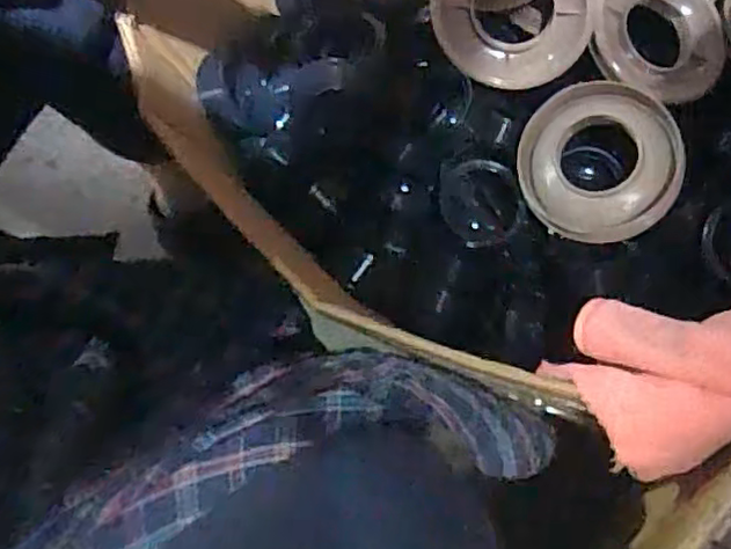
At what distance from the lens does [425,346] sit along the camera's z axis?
37.3 cm

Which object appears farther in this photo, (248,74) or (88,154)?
(88,154)

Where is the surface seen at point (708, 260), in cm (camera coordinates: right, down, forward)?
(24.5, -0.9, 48.5)

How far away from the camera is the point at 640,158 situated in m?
0.509

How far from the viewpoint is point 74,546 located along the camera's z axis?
290 mm

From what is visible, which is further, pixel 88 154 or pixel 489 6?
pixel 88 154

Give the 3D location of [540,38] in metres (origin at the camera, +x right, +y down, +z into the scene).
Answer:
(0.138, -0.188, 0.544)

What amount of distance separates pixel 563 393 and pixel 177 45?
353 millimetres

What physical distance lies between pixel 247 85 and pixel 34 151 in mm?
372

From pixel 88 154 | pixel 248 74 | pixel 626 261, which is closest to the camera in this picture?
pixel 626 261

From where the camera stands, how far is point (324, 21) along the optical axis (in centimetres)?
56.6

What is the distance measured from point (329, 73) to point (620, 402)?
348mm

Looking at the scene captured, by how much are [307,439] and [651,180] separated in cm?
33.8

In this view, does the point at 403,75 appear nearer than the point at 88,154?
Yes

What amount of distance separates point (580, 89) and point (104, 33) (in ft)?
1.080

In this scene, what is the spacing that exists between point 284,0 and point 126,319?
10.49 inches

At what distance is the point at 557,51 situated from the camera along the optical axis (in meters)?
0.541

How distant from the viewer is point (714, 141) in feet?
1.715

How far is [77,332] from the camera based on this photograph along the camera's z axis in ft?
1.511

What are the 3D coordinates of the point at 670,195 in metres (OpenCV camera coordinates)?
(0.226, -0.058, 0.504)

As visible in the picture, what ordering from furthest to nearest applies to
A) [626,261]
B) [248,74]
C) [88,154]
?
[88,154], [248,74], [626,261]

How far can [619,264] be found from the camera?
1.685 feet

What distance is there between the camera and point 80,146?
853mm
